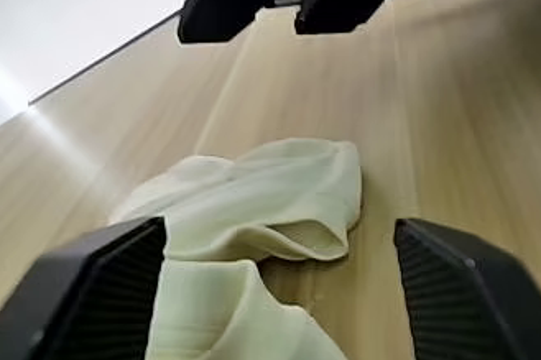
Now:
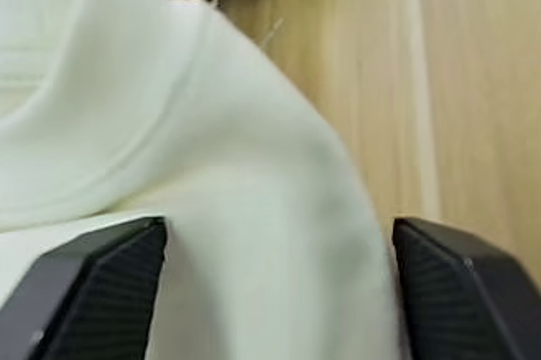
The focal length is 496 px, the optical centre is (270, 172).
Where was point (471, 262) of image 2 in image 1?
on the gripper
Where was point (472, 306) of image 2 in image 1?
on the gripper
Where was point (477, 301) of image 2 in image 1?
on the gripper
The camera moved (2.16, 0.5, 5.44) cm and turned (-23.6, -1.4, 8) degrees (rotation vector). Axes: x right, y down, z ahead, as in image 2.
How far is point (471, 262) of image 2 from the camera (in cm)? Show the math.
In image 1: it moves with the camera, so can't triangulate
Estimated depth ≈ 7.0 cm
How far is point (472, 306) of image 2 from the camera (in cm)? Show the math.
In image 1: it moves with the camera, so can't triangulate
Estimated depth ≈ 6.6 cm
